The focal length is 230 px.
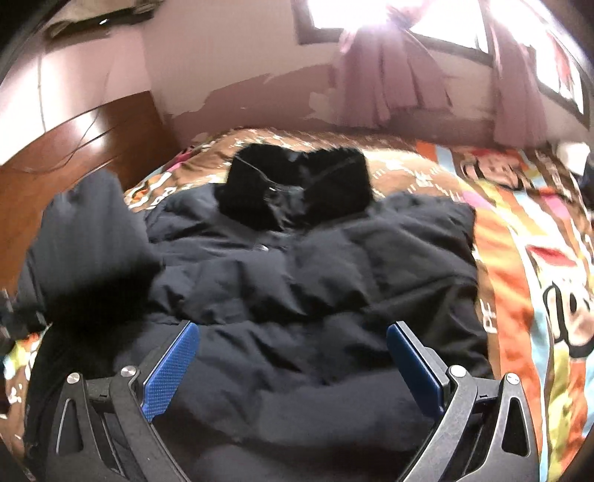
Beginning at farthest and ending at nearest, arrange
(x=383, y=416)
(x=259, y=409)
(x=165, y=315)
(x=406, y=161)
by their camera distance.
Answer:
1. (x=406, y=161)
2. (x=165, y=315)
3. (x=259, y=409)
4. (x=383, y=416)

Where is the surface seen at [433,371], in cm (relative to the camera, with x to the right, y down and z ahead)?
(5.2, 4.3, 6.5)

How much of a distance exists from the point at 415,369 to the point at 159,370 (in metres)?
0.101

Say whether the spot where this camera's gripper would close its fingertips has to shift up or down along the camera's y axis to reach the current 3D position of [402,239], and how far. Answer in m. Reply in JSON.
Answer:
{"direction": "up", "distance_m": 0.050}

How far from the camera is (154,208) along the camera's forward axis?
0.355 metres

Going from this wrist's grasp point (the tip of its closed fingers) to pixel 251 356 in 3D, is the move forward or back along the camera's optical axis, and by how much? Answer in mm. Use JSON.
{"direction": "forward", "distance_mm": 23}

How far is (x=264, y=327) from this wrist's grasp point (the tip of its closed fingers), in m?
0.052

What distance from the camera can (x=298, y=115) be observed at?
2.946 feet

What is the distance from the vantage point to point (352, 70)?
639mm

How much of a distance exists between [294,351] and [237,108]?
45.43 inches

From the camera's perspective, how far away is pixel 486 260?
201 mm

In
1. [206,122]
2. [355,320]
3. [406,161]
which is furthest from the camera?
[206,122]

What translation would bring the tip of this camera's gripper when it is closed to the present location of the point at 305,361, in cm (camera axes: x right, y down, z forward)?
(0.7, 4.0, 2.2)

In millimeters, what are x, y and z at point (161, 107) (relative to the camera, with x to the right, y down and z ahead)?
(-786, -882, 966)

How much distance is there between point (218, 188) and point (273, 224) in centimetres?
13.0

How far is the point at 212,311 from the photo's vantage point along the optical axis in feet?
0.618

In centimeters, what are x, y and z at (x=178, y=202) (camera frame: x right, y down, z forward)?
(-19.7, -9.2, 34.6)

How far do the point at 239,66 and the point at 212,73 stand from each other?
15.9 centimetres

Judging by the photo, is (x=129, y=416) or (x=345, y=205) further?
(x=345, y=205)

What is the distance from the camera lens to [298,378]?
14.4cm

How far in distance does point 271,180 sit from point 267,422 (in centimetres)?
32.7

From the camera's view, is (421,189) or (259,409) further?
(421,189)

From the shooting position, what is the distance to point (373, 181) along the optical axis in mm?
358

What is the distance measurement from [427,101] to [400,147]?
0.988ft

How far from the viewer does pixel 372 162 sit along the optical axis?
0.386 m

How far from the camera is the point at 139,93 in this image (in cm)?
77.5

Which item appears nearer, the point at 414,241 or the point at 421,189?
the point at 414,241
